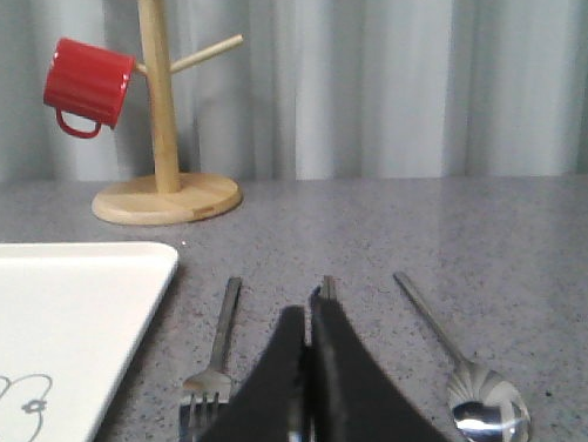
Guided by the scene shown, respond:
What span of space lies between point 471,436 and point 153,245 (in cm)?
28.0

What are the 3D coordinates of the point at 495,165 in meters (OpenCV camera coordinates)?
(0.242, -0.067, 0.689)

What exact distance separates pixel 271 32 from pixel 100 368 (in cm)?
43.9

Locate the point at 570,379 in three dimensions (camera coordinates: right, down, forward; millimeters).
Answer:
(146, 83, 311)

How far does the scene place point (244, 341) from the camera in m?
0.351

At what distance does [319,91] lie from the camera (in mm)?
646

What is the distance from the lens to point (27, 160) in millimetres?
706

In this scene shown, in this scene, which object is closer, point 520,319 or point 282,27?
point 520,319

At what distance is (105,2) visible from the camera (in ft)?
2.039

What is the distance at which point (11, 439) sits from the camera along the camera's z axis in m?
0.273

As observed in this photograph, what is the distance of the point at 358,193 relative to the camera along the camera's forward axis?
2.068 feet

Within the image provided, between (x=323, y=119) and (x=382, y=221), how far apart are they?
6.73 inches

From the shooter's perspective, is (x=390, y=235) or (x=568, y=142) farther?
(x=568, y=142)

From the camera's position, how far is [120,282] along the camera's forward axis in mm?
425

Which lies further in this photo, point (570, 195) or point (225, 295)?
point (570, 195)

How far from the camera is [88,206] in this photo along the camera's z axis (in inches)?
23.55

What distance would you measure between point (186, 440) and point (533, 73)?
562 mm
